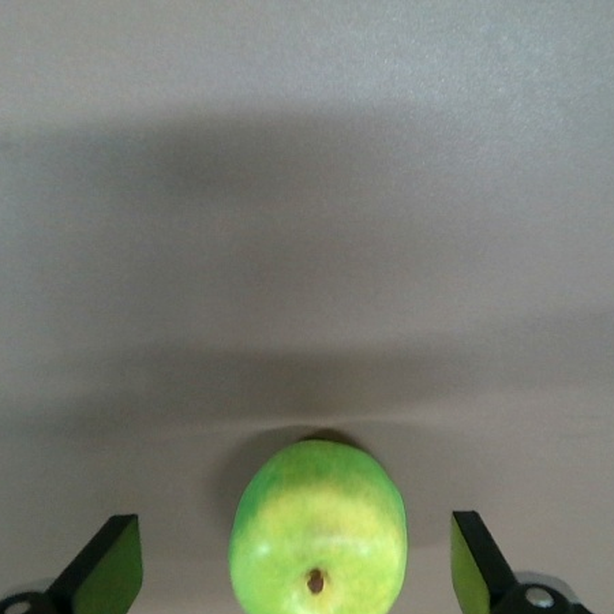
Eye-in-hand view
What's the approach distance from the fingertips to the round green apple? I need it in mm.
38 millimeters

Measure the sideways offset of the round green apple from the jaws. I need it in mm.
Right: 7 millimeters

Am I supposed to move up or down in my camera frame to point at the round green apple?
Down

